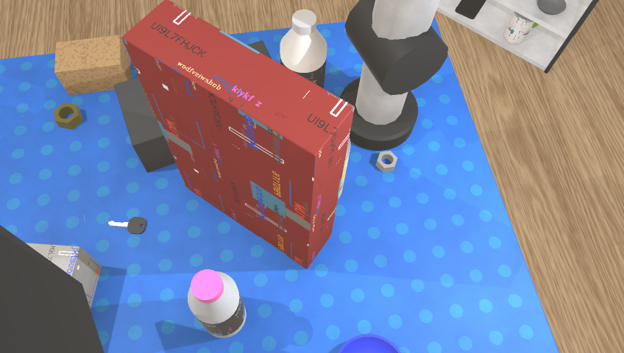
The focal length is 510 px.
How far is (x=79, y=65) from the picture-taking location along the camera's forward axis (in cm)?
71.5

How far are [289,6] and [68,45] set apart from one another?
117.3cm

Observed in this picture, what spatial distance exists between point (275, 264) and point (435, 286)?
0.670 feet

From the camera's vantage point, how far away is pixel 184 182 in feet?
2.222

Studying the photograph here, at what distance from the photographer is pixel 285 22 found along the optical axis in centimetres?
176.4

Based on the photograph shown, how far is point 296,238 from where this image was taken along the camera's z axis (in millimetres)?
573

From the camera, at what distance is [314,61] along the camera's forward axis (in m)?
0.655

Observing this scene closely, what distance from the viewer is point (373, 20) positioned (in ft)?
1.867

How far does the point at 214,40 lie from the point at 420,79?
0.914 ft

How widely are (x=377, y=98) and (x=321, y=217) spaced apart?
0.199 m

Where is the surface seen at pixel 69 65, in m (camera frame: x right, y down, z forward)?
(-0.339, -0.156, 0.715)

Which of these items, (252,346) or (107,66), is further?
(107,66)

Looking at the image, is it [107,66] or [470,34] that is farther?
[470,34]

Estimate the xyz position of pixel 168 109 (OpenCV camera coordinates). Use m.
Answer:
(-0.140, -0.066, 0.499)

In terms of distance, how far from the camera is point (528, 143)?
1571 mm

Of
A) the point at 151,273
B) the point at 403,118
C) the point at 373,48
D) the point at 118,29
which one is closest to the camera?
the point at 373,48

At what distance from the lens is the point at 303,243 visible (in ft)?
1.880

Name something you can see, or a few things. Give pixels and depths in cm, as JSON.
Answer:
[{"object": "nut", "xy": [65, 111], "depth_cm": 73.6}, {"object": "key", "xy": [132, 225], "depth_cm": 66.5}, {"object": "box", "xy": [92, 64], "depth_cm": 71.6}, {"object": "bottle", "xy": [216, 303], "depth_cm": 50.5}]
